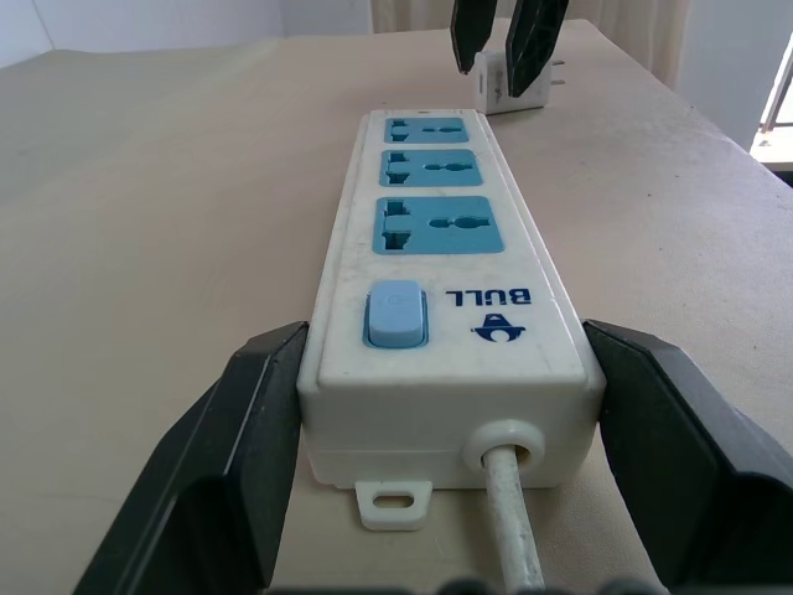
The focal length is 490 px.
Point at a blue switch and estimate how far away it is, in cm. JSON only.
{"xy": [394, 325], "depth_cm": 9.4}
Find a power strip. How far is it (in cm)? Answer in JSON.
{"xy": [450, 353], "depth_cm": 9.2}
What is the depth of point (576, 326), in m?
0.098
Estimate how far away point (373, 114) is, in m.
0.224
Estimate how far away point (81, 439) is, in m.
0.122
